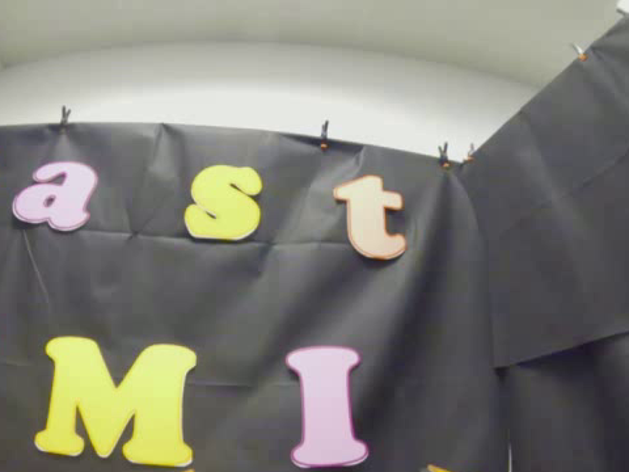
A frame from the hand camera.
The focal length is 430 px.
The depth of pixel (465, 152) is 134.6 cm.
The z-distance from the camera to pixel (619, 129) is 70.4 cm.
Of pixel (354, 29) and pixel (136, 110), the one farther from the camera is pixel (354, 29).
The distance between the lens and pixel (241, 333) is 87.7 cm.
Measured from the camera, pixel (571, 365) is 72.0 cm away.
The real-world distance between pixel (619, 129) and pixel (241, 333) is approximately 98.0 cm.
Pixel (571, 365) lies at a distance from pixel (465, 152) of about 87.6 cm.
In this image, the depth of pixel (130, 92) is roughly 155.8 cm.
